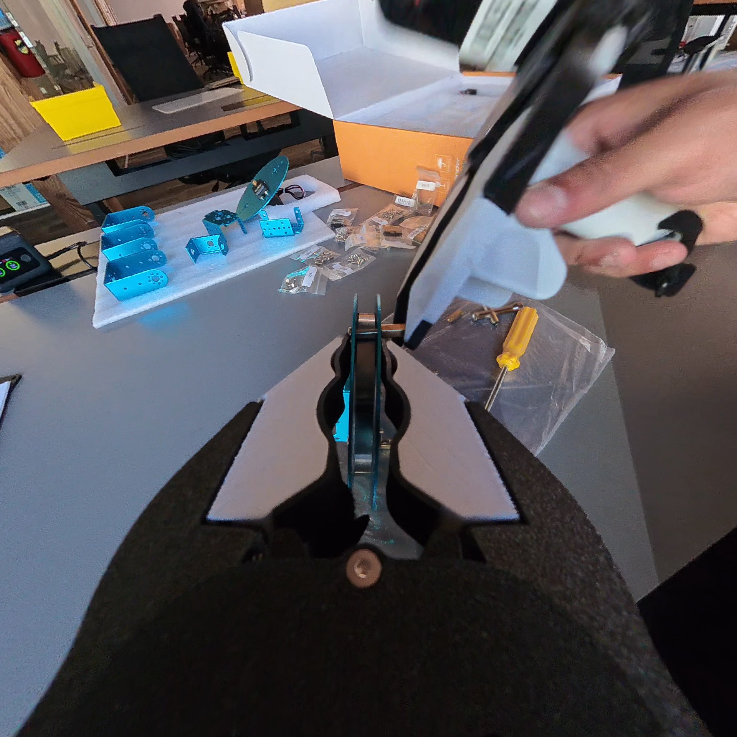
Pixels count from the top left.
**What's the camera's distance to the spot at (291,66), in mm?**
Roughly 494 millimeters from the viewpoint.

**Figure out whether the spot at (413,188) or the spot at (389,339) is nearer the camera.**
The spot at (389,339) is nearer the lens.

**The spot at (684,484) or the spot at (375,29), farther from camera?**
The spot at (375,29) is more distant.

